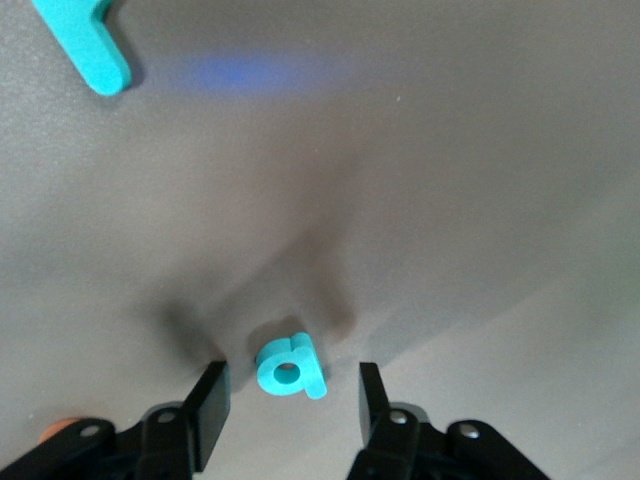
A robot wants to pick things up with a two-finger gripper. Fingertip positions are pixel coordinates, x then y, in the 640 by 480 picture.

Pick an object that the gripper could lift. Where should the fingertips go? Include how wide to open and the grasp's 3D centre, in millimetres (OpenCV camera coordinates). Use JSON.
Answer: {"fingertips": [[231, 381], [348, 358]], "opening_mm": 49, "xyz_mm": [-13, 53, 159]}

